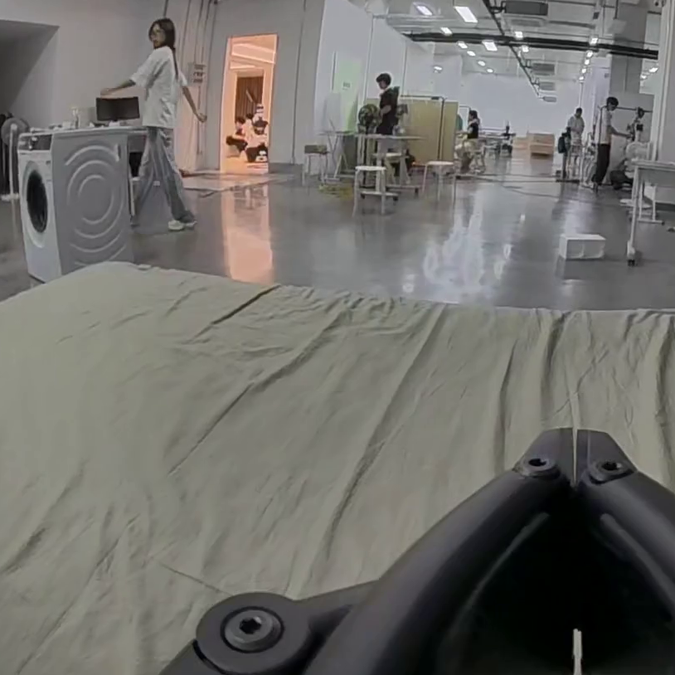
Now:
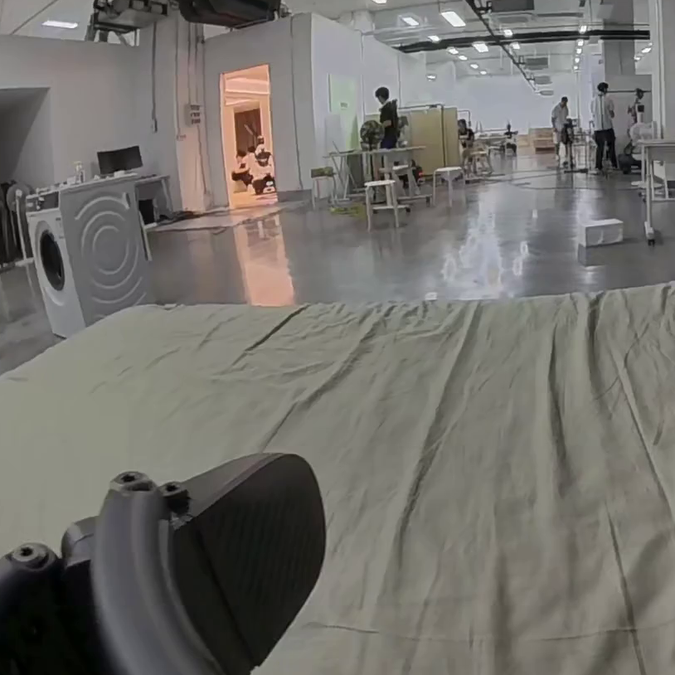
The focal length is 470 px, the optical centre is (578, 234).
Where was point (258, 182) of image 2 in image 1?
[251, 150]
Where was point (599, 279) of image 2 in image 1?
[577, 293]
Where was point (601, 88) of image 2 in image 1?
[607, 102]
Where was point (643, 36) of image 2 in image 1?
[652, 55]
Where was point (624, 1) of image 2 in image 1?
[637, 19]
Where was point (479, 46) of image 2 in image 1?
[489, 44]
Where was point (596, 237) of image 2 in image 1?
[577, 251]
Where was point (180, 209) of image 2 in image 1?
[170, 166]
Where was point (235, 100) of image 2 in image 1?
[239, 65]
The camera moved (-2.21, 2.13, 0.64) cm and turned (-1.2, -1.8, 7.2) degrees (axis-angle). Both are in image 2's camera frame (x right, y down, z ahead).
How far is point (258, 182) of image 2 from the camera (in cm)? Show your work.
Match in image 1: (251, 150)
Lens distortion: too large to triangulate
Depth: about 638.4 cm
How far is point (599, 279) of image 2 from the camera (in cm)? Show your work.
Match in image 1: (577, 293)
Lens distortion: small
With the camera's turn undone = (577, 293) rotated by (1.2, 1.8, -7.2) degrees = (598, 282)
Disparity in y = 282 - 279 = 3 px, too small to triangulate
Depth: about 267.3 cm
